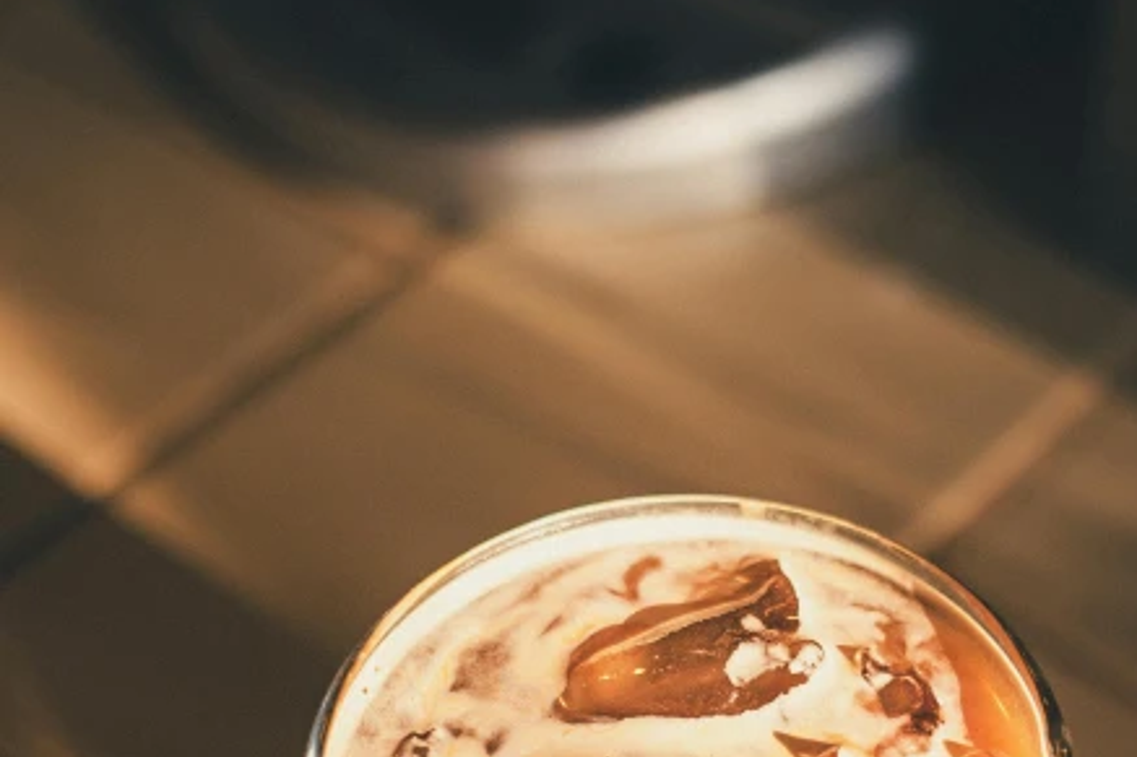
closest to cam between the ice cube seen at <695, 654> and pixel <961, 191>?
the ice cube seen at <695, 654>
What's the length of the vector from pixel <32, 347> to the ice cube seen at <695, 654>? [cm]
20.8 centimeters
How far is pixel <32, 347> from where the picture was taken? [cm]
59.3 centimeters
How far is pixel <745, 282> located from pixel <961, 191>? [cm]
4.3 centimeters
